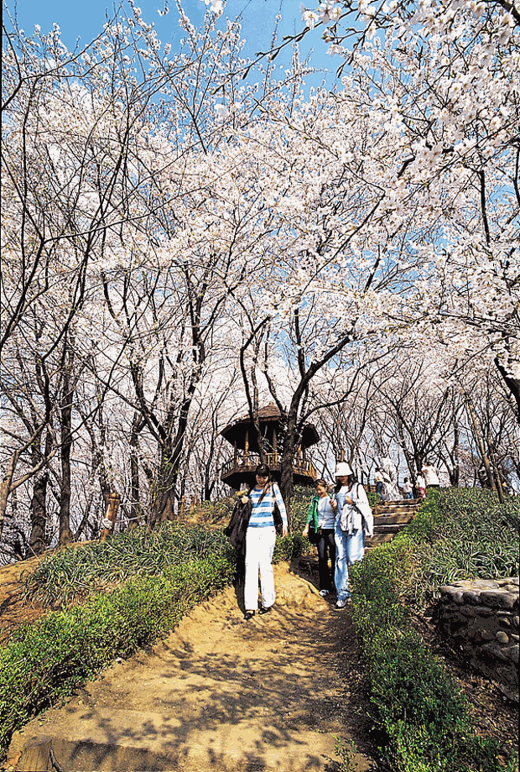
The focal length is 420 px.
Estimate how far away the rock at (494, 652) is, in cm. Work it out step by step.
Opposite edges: (481, 649), (510, 653)
Physical span ≈ 26.5 cm
Span in pixels = sqrt((510 - 481)^2 + (653 - 649)^2) = 29 px
Depth = focal length * physical span / span in pixels = 420 * 26.5 / 29 = 383.8 cm
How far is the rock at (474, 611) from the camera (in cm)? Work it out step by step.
Opposite edges: (458, 610), (494, 613)
Physical span ≈ 35.1 cm
Span in pixels = sqrt((494 - 458)^2 + (613 - 610)^2) = 36 px
Depth = focal length * physical span / span in pixels = 420 * 35.1 / 36 = 409.5 cm
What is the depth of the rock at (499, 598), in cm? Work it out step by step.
Opposite edges: (480, 596), (517, 601)
Physical span ≈ 35.9 cm
Span in pixels = sqrt((517 - 480)^2 + (601 - 596)^2) = 37 px
Depth = focal length * physical span / span in pixels = 420 * 35.9 / 37 = 407.5 cm
